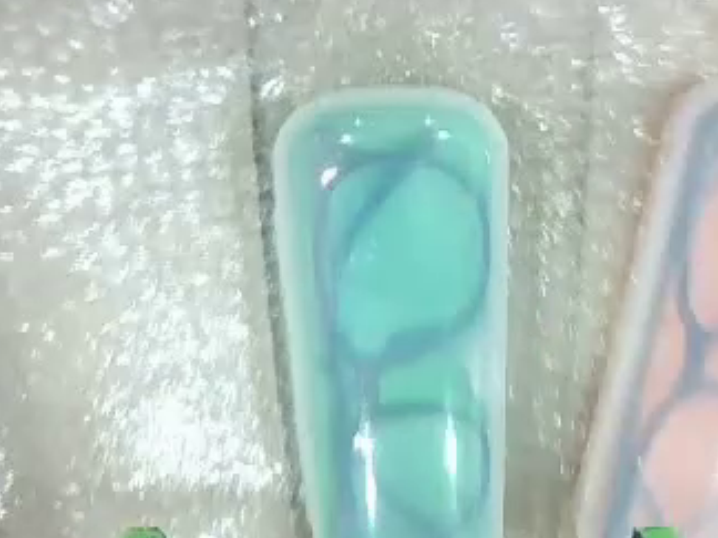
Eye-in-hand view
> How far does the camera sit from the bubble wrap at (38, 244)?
Its depth is about 234 millimeters.
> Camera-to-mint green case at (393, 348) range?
219 millimeters from the camera.
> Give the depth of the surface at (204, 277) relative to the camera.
Roughly 235 millimeters from the viewpoint.
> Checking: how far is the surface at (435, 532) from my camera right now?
Maybe 243 millimeters.
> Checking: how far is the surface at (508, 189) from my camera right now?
The surface at (508, 189) sits about 218 millimeters away.
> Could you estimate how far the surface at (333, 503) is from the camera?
Roughly 235 millimeters.
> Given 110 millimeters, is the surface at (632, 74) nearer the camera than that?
Nope
